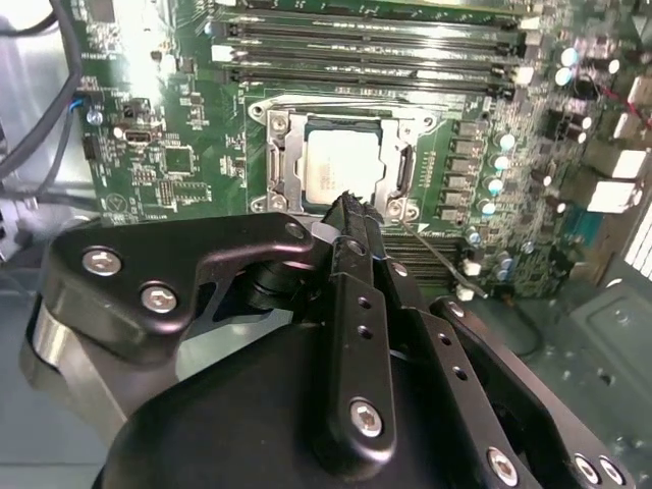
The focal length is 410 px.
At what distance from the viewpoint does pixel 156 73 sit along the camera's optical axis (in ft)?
0.683

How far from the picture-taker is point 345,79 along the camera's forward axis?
0.692 ft

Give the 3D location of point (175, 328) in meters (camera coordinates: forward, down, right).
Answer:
(0.067, 0.014, -0.025)

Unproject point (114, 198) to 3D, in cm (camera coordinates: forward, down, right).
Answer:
(24.0, -2.7, -12.5)

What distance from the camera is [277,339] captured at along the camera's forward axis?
79mm

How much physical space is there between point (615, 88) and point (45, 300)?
26.4cm

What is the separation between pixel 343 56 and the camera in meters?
0.206

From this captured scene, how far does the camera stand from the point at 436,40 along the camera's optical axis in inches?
7.99

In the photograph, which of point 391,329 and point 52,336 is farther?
point 391,329

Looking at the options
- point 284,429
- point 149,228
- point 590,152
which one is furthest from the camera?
point 590,152

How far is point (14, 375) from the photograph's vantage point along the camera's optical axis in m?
0.204

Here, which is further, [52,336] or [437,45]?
[437,45]

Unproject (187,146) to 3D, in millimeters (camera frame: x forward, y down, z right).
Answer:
(227, -54, -77)

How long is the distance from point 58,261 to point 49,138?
216mm

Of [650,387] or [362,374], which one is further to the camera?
[650,387]

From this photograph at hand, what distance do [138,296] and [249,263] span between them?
0.033 meters

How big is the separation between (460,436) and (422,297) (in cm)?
5.1

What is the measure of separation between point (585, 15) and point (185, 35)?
7.93 inches

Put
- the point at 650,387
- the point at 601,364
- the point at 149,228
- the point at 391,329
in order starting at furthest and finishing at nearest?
the point at 601,364 → the point at 650,387 → the point at 391,329 → the point at 149,228

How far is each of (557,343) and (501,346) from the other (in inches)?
6.40

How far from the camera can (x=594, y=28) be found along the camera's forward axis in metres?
0.205

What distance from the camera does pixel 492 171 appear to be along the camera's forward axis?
0.785 ft

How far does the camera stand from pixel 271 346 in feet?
0.251
